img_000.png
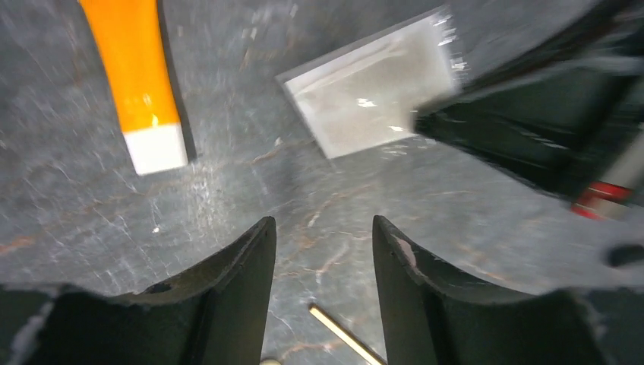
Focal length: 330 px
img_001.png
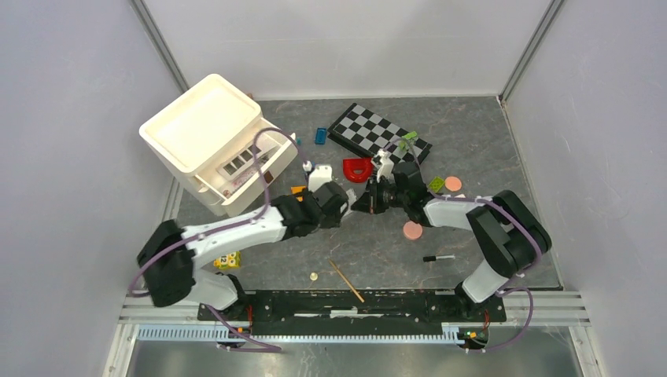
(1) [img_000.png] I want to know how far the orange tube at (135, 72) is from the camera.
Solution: 19.6 cm.
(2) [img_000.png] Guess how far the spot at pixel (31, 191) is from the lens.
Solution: 21.5 cm.
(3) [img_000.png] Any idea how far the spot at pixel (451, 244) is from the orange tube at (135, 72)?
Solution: 25.8 cm.
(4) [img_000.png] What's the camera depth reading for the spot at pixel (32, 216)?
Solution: 21.7 cm.
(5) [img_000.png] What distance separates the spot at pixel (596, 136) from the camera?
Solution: 13.4 cm.
